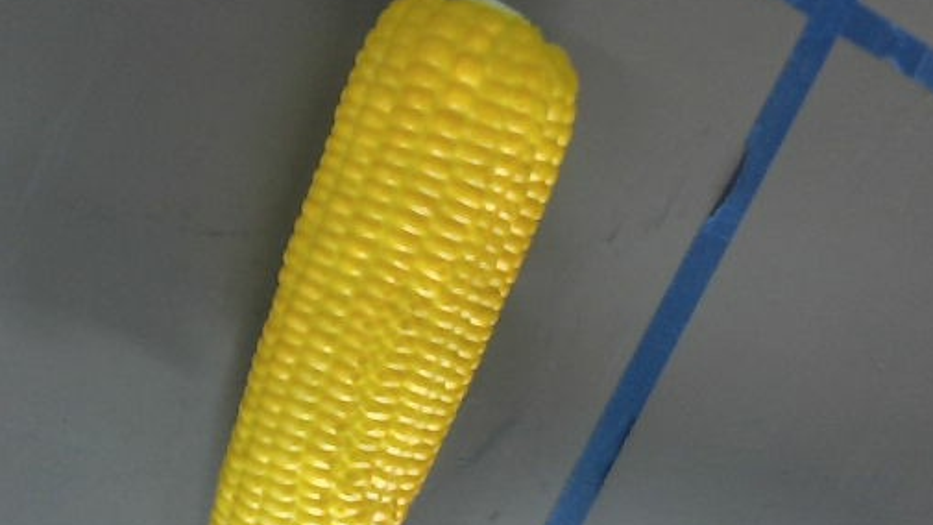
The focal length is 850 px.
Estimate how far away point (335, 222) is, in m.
0.18
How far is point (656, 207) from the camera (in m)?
0.23
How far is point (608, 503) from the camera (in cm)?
23.9
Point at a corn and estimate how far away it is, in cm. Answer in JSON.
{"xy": [438, 170], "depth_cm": 17.4}
